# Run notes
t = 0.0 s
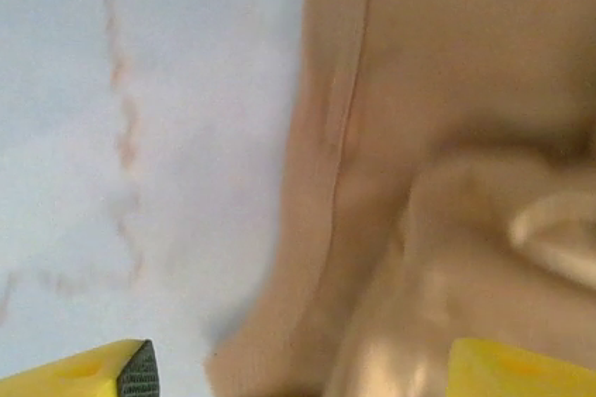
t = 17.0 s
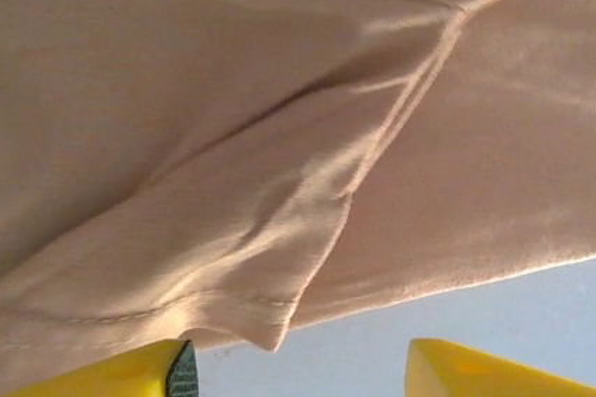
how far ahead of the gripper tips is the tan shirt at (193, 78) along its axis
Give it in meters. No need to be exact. 0.04
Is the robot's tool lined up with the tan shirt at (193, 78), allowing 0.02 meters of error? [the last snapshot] nope
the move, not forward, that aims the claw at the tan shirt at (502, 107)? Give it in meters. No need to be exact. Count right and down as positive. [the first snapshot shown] 0.04, -0.03
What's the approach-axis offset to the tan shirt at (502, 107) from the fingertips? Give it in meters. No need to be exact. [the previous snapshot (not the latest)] 0.04
